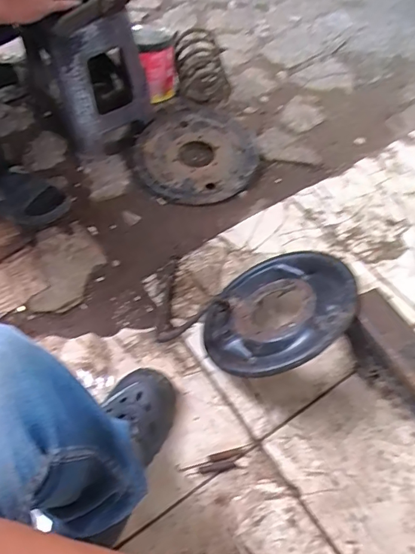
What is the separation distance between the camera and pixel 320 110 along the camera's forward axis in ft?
3.911

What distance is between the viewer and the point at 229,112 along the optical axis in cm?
118.5

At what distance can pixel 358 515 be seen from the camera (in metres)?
0.643

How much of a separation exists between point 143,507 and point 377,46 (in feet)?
4.695

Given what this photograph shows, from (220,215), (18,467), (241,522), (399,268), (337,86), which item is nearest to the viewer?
(18,467)

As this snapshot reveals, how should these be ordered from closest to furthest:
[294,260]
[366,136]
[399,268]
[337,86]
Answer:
[294,260] → [399,268] → [366,136] → [337,86]

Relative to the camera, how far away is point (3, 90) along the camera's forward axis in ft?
4.004

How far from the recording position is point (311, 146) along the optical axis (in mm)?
1100

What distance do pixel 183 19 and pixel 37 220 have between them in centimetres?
96.0

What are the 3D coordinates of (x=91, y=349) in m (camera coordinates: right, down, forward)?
(-0.212, 0.132, 0.815)

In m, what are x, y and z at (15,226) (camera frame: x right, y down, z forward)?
(-0.414, -0.109, 0.958)

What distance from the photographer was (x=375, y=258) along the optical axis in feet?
3.035

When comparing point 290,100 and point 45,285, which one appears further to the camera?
point 290,100

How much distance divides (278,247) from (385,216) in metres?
0.256

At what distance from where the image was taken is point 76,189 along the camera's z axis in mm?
1056

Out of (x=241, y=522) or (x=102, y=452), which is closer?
(x=102, y=452)

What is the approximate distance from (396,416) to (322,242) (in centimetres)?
37.9

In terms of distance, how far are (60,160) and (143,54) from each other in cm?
33.7

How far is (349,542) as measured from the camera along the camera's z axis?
2.046 ft

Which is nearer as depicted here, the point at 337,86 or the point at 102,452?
the point at 102,452

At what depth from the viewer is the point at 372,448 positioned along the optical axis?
0.697 metres

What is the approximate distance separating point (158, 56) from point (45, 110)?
0.348 metres

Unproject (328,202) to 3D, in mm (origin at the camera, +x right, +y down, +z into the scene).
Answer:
(278, -171, 1019)
